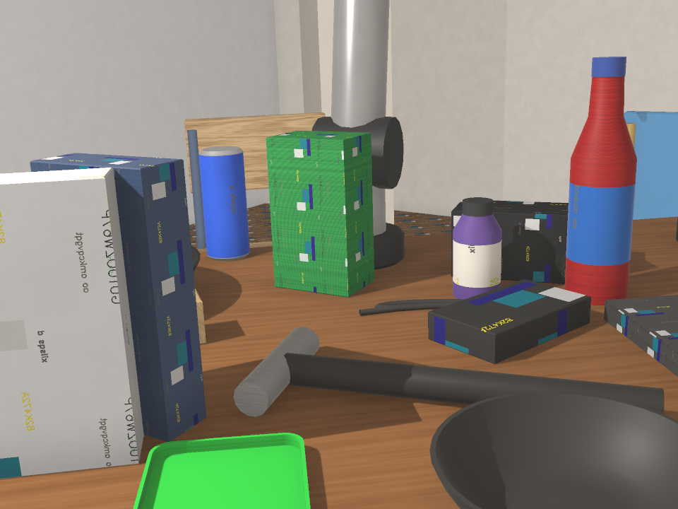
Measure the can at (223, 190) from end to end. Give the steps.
True size ≈ 13.7 cm
Endpoints: (220, 147), (228, 260)
Size in pixels = √((228 - 220)² + (260 - 147)²) = 113 px
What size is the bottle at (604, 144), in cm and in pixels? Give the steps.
True size ≈ 23.2 cm
Endpoints: (594, 305), (610, 56)
Size in pixels = √((610 - 594)² + (305 - 56)²) = 250 px
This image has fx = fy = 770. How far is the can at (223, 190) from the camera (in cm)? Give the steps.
Depth = focal length · true size / size in pixels = 770 · 13.7 / 113 = 93.4 cm
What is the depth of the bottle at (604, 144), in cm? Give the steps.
Depth = focal length · true size / size in pixels = 770 · 23.2 / 250 = 71.5 cm
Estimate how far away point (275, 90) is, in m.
5.192
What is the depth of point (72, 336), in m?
0.462
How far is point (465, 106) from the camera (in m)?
4.447
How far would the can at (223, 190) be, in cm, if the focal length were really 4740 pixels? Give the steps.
Depth = focal length · true size / size in pixels = 4740 · 13.7 / 113 = 574.7 cm
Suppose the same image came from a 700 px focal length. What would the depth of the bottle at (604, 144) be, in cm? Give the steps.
Depth = focal length · true size / size in pixels = 700 · 23.2 / 250 = 65.0 cm
